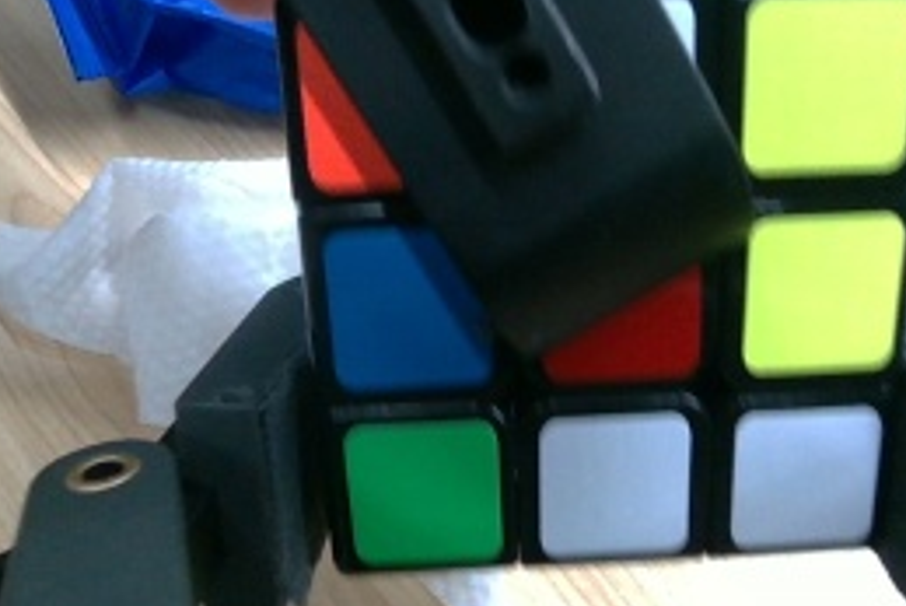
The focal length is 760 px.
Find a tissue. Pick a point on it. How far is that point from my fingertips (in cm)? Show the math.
Where the fingertips would meet: pixel (575, 317), depth ≈ 11.2 cm
Tissue: pixel (134, 281), depth ≈ 16.1 cm
Forward = object depth - fingertip depth = 16.1 - 11.2 = 4.9 cm
Right of the fingertips ≈ -9.0 cm
Down from the fingertips ≈ -0.5 cm
Distance = √(forward² + right² + down²) = √(4.9² + (-9.0)² + (-0.5)²) = 10.3 cm
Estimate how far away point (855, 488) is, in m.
0.078
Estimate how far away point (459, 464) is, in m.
0.076
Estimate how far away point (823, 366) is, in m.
0.076
